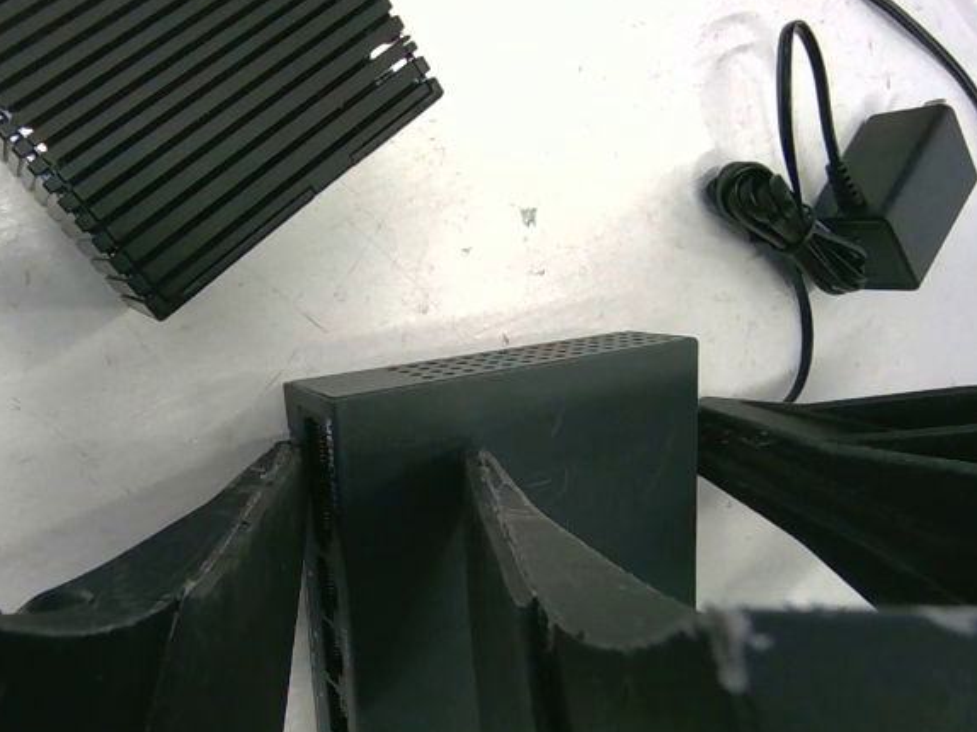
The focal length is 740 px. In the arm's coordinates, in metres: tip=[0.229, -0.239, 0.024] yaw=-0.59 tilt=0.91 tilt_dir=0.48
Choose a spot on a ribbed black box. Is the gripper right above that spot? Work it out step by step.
Ribbed black box: pixel (177, 89)
Going straight down, the gripper lands at: (386, 462)
Gap right in the image ≈ -0.042 m
Gap up in the image ≈ 0.065 m
Image right, in the arm's axes = (cos(yaw), sin(yaw)) = (cos(-0.59), sin(-0.59)) = (0.831, -0.556)
Image up, in the arm's axes = (-sin(yaw), cos(yaw)) = (0.556, 0.831)
Move = gap right · image right + gap up · image up = -0.042 · (0.831, -0.556) + 0.065 · (0.556, 0.831) = (0.001, 0.077) m
New position = tip + move = (0.229, -0.239) + (0.001, 0.077) = (0.230, -0.162) m
Distance to move = √(0.001² + 0.077²) = 0.077 m
Lined up (within 0.02 m)? 0.077 ≥ 0.02, so no
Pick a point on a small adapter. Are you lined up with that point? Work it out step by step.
Small adapter: pixel (909, 157)
Going straight down, the gripper lands at: (386, 462)
Gap right in the image ≈ 0.172 m
Gap up in the image ≈ 0.076 m
Image right, in the arm's axes = (cos(yaw), sin(yaw)) = (cos(-0.59), sin(-0.59)) = (0.831, -0.556)
Image up, in the arm's axes = (-sin(yaw), cos(yaw)) = (0.556, 0.831)
Move = gap right · image right + gap up · image up = 0.172 · (0.831, -0.556) + 0.076 · (0.556, 0.831) = (0.185, -0.032) m
New position = tip + move = (0.229, -0.239) + (0.185, -0.032) = (0.414, -0.271) m
Distance to move = √(0.185² + (-0.032)²) = 0.188 m
Lined up (within 0.02 m)? 0.188 ≥ 0.02, so no
